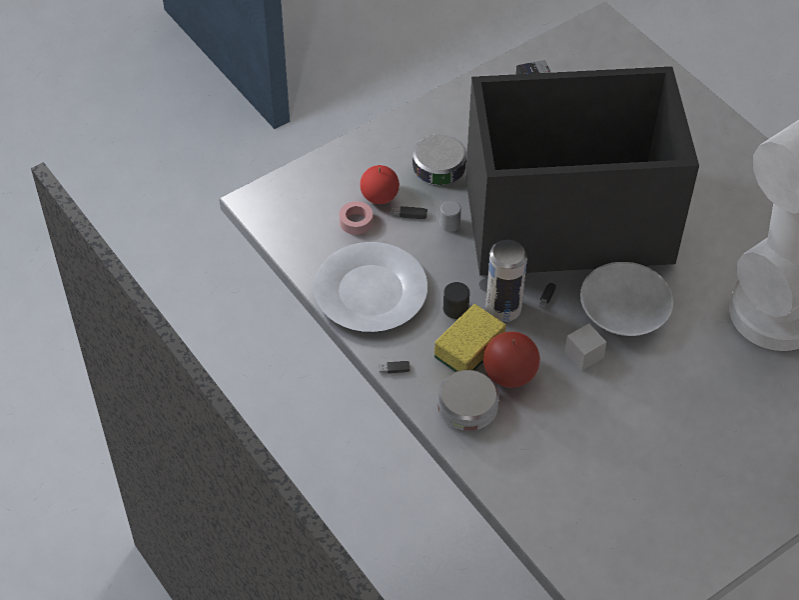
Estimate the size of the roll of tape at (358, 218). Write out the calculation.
Physical span ≈ 4.9 cm
Opposite edges: (340, 218), (372, 218)
Apparent span = 372 − 340 = 32 px
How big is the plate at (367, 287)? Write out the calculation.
Physical span ≈ 16.8 cm
Opposite edges: (314, 287), (426, 287)
Apparent span = 426 − 314 = 112 px
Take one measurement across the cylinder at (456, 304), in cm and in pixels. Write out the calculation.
Physical span ≈ 5.3 cm
Opposite edges: (456, 282), (456, 318)
Apparent span = 318 − 282 = 36 px
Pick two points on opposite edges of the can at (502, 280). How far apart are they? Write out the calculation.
Physical span ≈ 5.1 cm
Opposite edges: (487, 279), (523, 282)
Apparent span = √((523 − 487)² + (282 − 279)²) = 36 px
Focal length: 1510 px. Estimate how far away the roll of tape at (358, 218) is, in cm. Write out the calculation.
Depth = focal length × physical span ÷ apparent span = 1510 × 4.9 ÷ 32 = 231.2 cm
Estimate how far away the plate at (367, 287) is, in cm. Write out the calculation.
Depth = focal length × physical span ÷ apparent span = 1510 × 16.8 ÷ 112 = 226.5 cm
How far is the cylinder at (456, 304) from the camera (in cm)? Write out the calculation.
Depth = focal length × physical span ÷ apparent span = 1510 × 5.3 ÷ 36 = 222.3 cm
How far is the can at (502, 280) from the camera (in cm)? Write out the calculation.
Depth = focal length × physical span ÷ apparent span = 1510 × 5.1 ÷ 36 = 213.9 cm
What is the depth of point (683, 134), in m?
2.15
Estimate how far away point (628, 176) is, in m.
2.12
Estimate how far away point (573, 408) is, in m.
2.13
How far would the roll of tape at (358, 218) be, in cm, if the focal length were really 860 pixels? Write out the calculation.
Depth = focal length × physical span ÷ apparent span = 860 × 4.9 ÷ 32 = 131.7 cm
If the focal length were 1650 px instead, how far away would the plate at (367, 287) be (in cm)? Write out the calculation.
Depth = focal length × physical span ÷ apparent span = 1650 × 16.8 ÷ 112 = 247.5 cm
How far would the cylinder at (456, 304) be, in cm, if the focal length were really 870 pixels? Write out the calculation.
Depth = focal length × physical span ÷ apparent span = 870 × 5.3 ÷ 36 = 128.1 cm
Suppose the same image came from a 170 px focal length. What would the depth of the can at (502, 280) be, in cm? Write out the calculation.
Depth = focal length × physical span ÷ apparent span = 170 × 5.1 ÷ 36 = 24.1 cm
